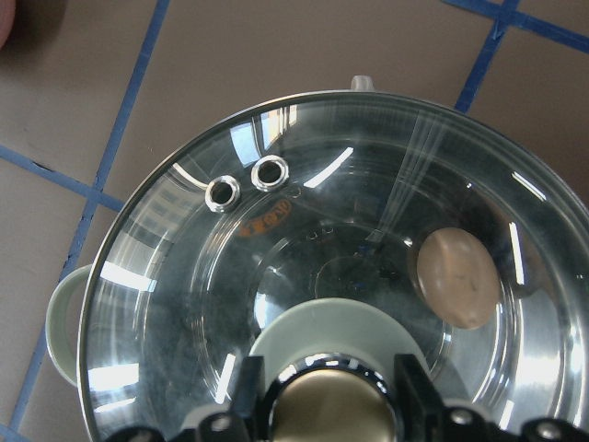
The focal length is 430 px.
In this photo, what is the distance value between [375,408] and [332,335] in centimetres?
2.8

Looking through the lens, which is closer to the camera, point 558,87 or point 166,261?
point 166,261

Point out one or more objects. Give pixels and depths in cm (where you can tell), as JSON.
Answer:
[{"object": "glossy glass lid", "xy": [183, 305]}, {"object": "egg", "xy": [459, 278], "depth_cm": 23.2}]

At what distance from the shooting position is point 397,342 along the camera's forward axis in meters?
0.15

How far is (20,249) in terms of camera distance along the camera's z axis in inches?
14.46

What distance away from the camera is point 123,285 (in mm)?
207

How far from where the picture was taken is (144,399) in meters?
0.22

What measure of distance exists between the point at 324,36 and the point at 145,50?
142 millimetres

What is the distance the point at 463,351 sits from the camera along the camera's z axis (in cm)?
26.4

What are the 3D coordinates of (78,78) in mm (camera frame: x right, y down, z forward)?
(-182, -115, 348)

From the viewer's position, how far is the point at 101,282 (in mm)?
199

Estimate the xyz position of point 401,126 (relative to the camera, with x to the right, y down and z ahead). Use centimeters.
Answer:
(4.8, -4.3, 20.1)

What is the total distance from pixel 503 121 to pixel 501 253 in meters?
0.12

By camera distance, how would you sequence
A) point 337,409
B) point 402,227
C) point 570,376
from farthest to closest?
point 402,227 → point 570,376 → point 337,409

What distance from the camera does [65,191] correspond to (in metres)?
0.36

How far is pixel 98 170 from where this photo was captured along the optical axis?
1.151 ft

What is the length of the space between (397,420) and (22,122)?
379 mm
